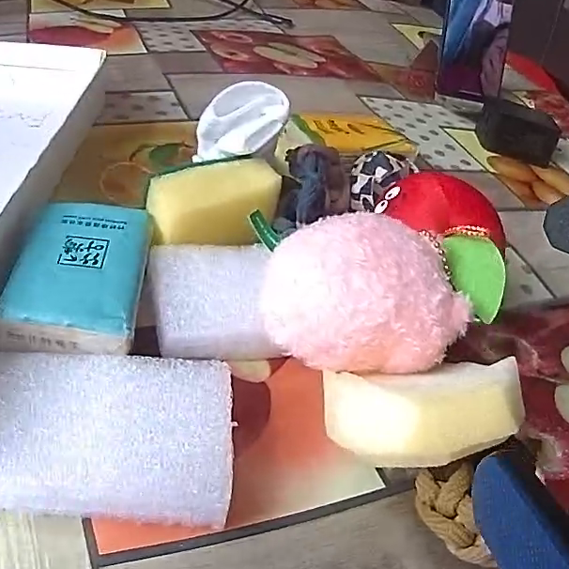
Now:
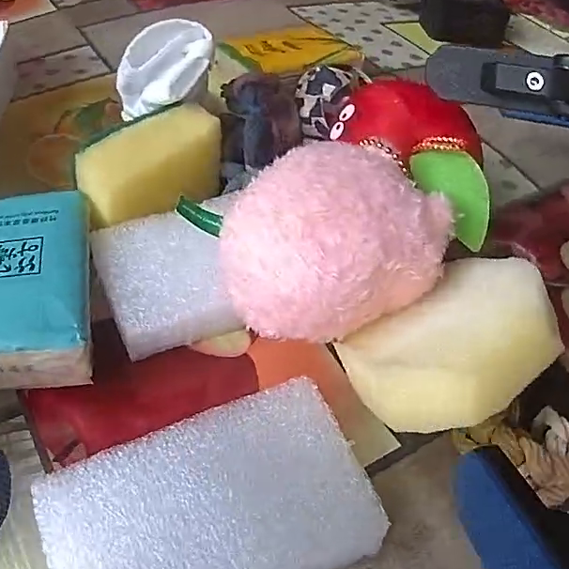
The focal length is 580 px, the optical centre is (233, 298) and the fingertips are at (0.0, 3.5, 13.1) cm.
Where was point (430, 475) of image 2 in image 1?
[409, 516]
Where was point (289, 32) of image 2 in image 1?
[355, 117]
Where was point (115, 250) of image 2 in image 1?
[169, 265]
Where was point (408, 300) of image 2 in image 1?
[404, 369]
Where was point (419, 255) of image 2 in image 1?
[425, 331]
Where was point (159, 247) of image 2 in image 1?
[208, 272]
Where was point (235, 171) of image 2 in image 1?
[286, 225]
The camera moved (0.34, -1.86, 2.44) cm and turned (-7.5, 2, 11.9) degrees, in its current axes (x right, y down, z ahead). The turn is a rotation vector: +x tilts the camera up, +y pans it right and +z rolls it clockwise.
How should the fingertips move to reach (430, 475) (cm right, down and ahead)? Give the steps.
Match in image 1: (409, 516)
Lens distortion: large, but it mostly cancels out here
With the camera's turn undone = (409, 516) rotated by (7.5, -2, -11.9) degrees = (413, 395)
Parallax in y = 395 - 475 = -80 px
Pixels from centre = 395 - 298 = 97 px
Depth = (focal length * move down - pixels from centre * move ahead) / parallax = (580 * (-1.86) - 97 * 2.44) / (-80) = (-1078.8 - 236.68) / (-80) = -1315.48 / (-80) = 16.4 cm
Right of the camera: about 6.1 cm
Down from the camera: about 5.4 cm
From the fingertips = (right, down, depth) - fingertips = (6.1, 5.4, 16.4) - (0.0, 3.5, 13.1) = (6.1, 1.9, 3.3) cm
Between the fingers? no
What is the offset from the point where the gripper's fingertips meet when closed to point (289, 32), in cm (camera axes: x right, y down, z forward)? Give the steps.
Match in image 1: (355, 117)
Lens distortion: too large to triangulate
Estimated depth: about 31.5 cm
Right of the camera: about 3.3 cm
Down from the camera: about -15.7 cm
From the fingertips = (right, down, depth) - fingertips = (3.3, -15.7, 31.5) - (0.0, 3.5, 13.1) = (3.3, -19.2, 18.4) cm
Between the fingers? no
